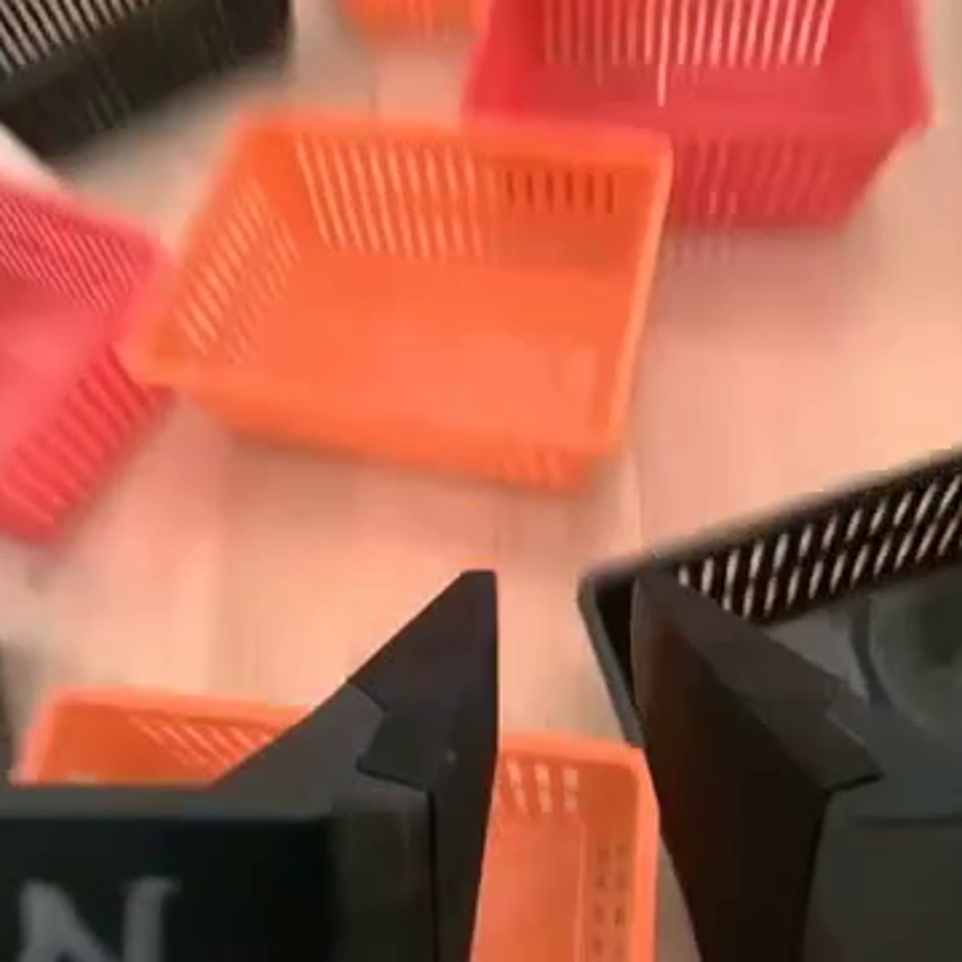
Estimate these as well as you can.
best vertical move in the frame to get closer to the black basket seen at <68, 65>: up
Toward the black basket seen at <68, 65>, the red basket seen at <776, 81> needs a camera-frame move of 29cm left, 1cm up and 2cm forward.
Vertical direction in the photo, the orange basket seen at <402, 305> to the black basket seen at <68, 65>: up.
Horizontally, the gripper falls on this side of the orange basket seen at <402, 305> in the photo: right
